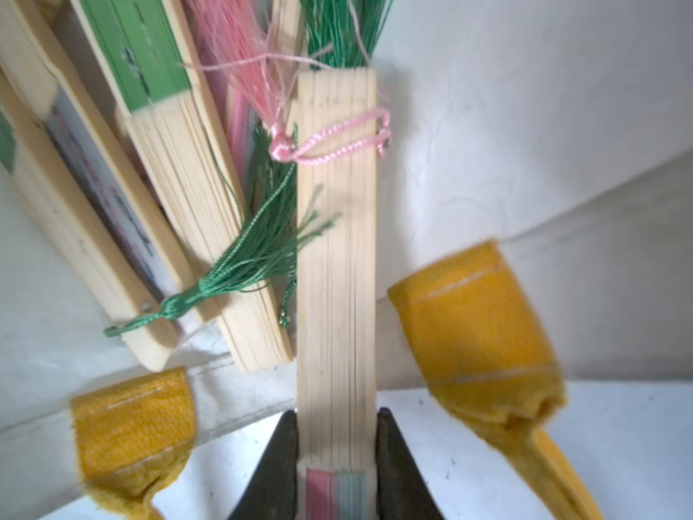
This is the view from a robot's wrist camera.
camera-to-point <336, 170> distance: 8.8 cm
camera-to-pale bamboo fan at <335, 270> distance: 8.6 cm
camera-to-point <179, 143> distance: 9.9 cm
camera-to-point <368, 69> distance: 8.8 cm
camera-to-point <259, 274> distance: 10.9 cm
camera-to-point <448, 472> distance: 12.1 cm
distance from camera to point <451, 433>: 12.2 cm
